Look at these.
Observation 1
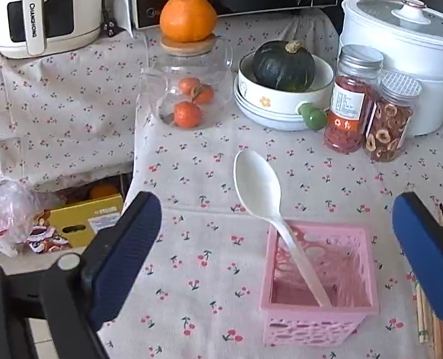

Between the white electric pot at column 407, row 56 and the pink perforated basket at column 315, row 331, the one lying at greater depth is the white electric pot.
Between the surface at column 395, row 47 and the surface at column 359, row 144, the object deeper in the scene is the surface at column 359, row 144.
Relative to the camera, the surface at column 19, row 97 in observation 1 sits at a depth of 18.6 in.
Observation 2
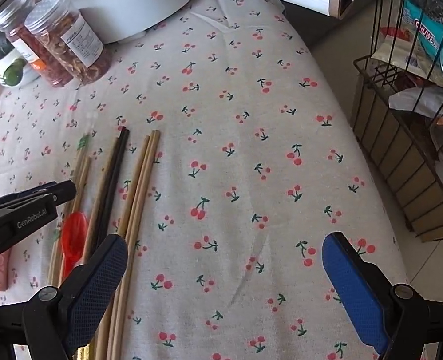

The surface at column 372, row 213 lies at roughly 6.9 in from the camera.
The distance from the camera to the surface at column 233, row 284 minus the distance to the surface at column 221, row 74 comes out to -2.9 in.
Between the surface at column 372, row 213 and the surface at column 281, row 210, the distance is 2.7 in.
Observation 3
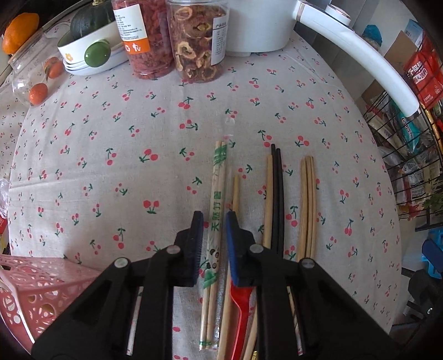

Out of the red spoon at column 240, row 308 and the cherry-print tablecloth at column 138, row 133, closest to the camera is the red spoon.
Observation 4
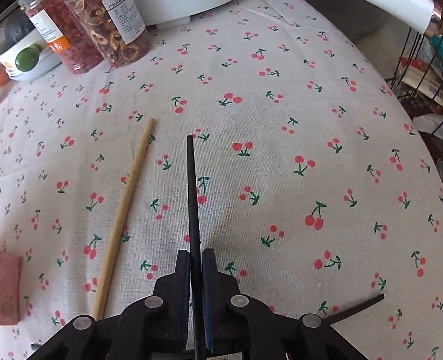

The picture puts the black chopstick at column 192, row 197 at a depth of 5.3 in.
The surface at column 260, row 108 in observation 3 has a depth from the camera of 6.5 in.
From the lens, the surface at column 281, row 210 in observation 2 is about 7.7 in away.
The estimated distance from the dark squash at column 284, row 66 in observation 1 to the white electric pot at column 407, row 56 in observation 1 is 6.9 in.
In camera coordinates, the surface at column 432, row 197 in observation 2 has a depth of 11.4 in.
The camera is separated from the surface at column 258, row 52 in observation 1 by 17.4 in.
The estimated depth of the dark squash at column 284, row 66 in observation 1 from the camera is 16.5 in.
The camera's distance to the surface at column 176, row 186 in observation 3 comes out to 5.4 in.
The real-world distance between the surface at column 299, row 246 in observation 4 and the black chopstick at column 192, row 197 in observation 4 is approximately 2.7 in.
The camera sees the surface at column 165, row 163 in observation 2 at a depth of 9.2 in.
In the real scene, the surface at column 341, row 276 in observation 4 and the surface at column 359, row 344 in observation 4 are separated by 1.9 in, point to point.
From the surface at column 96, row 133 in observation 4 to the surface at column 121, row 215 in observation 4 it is 3.3 in.
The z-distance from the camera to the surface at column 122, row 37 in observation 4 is 7.0 in.
